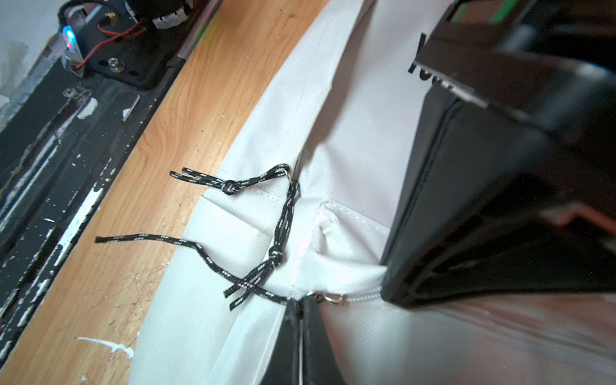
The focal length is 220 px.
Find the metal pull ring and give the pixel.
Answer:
(332, 297)

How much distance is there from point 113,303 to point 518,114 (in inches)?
9.68

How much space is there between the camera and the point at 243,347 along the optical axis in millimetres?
108

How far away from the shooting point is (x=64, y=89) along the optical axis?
0.713 ft

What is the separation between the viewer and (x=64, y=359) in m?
0.157

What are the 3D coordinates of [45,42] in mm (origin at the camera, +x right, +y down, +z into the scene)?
(-277, -146, 233)

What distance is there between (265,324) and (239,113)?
0.182 meters

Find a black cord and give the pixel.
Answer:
[186,243]

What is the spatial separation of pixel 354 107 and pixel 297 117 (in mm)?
42

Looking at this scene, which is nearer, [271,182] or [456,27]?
[456,27]

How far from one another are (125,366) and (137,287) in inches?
1.95

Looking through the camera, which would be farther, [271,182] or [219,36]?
[219,36]

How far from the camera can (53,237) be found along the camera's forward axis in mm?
182

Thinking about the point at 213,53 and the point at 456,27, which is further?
the point at 213,53

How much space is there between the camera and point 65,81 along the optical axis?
220 millimetres

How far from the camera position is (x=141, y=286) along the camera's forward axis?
0.567 feet

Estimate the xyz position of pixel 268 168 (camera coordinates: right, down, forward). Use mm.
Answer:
(-22, -11, 144)

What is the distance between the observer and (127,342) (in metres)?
0.162

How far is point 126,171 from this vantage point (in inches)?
7.83
